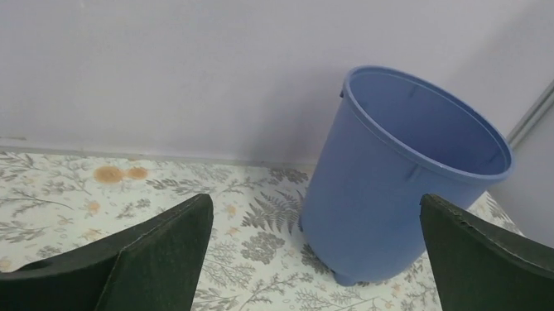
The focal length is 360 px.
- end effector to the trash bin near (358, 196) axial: 16.1cm
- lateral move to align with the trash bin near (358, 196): 4.6cm right
